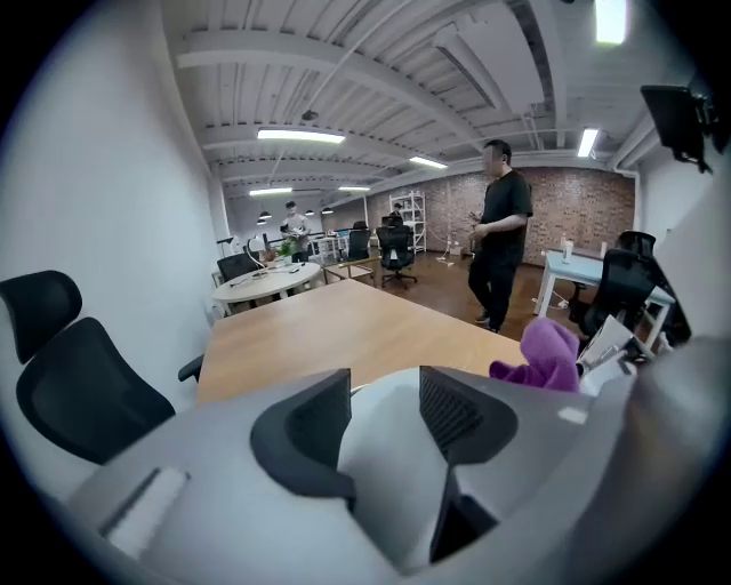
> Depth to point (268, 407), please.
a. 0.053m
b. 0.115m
a. 0.053m
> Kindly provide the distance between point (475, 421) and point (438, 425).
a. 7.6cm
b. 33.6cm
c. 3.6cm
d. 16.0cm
c. 3.6cm
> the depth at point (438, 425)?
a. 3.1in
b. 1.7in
a. 3.1in
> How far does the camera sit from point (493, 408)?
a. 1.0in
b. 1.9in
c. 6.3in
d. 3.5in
b. 1.9in
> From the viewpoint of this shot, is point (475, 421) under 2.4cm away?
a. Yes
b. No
b. No
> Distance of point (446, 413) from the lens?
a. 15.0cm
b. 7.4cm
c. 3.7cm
b. 7.4cm
